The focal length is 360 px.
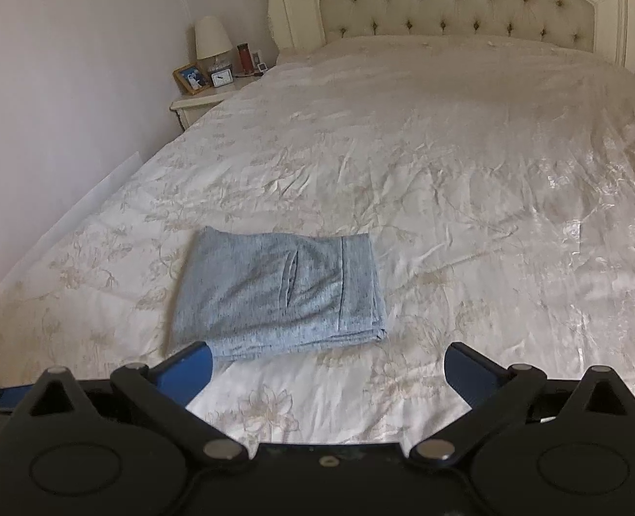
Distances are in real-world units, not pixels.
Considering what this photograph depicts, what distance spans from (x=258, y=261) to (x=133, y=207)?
517mm

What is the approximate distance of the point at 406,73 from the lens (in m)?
1.264

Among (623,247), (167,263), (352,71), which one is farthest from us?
(352,71)

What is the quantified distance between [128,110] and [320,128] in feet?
5.187

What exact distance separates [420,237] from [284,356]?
0.993ft

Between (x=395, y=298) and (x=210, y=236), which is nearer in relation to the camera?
(x=395, y=298)

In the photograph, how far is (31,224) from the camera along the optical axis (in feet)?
4.901

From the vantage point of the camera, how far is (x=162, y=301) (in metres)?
0.618

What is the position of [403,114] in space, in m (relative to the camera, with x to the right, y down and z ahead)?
(0.257, -0.432, 1.014)

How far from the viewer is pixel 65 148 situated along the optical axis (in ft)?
5.252

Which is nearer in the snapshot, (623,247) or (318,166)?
(623,247)

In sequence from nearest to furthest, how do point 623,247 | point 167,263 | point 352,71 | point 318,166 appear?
point 623,247 → point 167,263 → point 318,166 → point 352,71

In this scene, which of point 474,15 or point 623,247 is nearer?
point 623,247

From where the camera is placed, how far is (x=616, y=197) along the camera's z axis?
0.556 meters

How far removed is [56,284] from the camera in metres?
0.737

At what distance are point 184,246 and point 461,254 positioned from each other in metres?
0.544

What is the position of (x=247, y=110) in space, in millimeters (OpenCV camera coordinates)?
(-268, -556, 1281)

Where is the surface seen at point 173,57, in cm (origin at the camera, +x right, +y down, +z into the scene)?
(-100.7, -138.7, 210.4)

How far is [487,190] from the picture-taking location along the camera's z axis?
2.178 feet

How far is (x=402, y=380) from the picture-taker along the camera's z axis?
0.421m

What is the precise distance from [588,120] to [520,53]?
625mm

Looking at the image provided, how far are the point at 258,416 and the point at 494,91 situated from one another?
1.195 m

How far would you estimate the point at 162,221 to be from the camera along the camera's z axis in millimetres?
830
